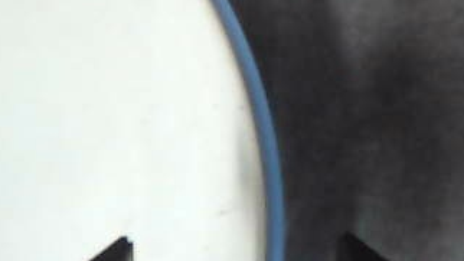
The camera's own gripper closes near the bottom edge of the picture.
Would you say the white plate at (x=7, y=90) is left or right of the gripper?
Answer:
Left
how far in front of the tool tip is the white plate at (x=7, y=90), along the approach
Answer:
Approx. 0.070 m
